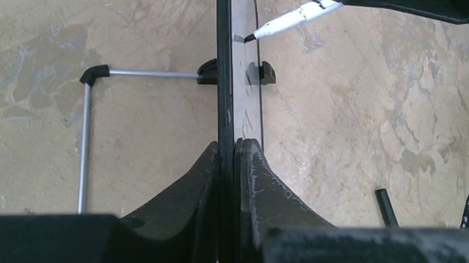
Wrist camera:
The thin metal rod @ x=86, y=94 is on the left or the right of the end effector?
Left.

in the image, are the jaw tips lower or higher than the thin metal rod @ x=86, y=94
Lower.

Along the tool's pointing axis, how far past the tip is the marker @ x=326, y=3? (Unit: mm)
83 millimeters.

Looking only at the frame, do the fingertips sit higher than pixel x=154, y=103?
No.

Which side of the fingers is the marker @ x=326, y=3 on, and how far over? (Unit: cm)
4.5 centimeters to the right.

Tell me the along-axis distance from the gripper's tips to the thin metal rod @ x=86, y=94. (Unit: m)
0.123 meters.

